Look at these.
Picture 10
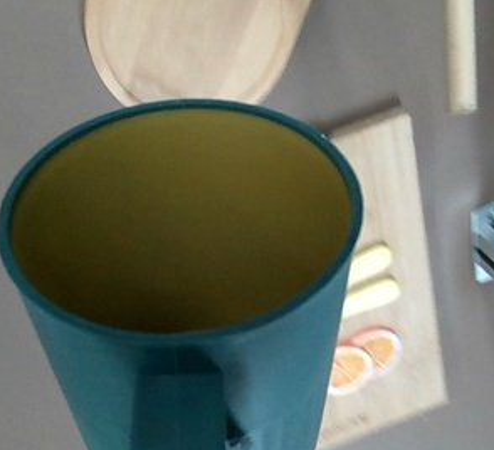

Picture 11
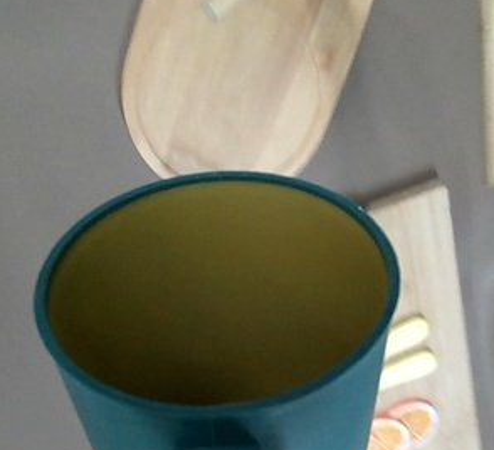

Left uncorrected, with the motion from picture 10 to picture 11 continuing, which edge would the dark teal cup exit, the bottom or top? bottom
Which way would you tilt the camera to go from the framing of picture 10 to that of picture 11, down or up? up
